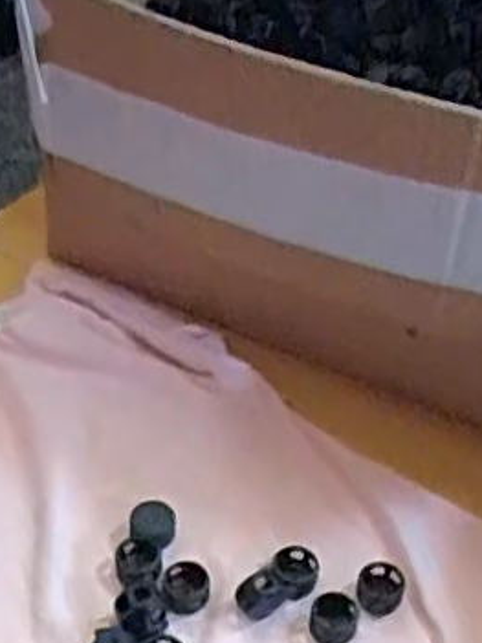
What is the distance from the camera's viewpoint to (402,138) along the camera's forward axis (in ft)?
1.174

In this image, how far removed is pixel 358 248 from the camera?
40.9cm

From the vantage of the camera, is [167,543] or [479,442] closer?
[167,543]

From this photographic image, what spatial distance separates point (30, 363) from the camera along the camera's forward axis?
1.471 ft

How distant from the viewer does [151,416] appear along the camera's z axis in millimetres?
431

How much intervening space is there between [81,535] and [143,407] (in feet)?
0.221

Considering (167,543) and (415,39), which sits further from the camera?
(415,39)

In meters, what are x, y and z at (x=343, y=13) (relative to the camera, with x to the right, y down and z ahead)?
(0.052, -0.154, 0.541)

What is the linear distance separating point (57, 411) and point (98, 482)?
40 mm

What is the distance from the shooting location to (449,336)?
41.0cm

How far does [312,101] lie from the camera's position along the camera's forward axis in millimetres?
367

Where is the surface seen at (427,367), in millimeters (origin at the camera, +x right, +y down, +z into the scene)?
(77, 19, 428)

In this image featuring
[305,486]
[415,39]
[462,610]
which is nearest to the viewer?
[462,610]

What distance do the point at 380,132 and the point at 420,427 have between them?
0.141 m

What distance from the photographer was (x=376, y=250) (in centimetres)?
40.3

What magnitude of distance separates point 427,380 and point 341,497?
0.065 m

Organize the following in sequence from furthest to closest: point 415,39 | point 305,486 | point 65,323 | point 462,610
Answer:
point 415,39 > point 65,323 > point 305,486 > point 462,610

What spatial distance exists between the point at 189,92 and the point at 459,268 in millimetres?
118

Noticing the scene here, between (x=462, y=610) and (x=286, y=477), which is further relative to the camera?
(x=286, y=477)

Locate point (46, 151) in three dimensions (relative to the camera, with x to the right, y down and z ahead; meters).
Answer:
(-0.082, -0.071, 0.455)

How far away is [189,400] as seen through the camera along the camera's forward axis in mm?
436

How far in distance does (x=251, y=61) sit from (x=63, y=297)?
0.164 meters

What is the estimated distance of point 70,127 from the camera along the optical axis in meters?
0.436
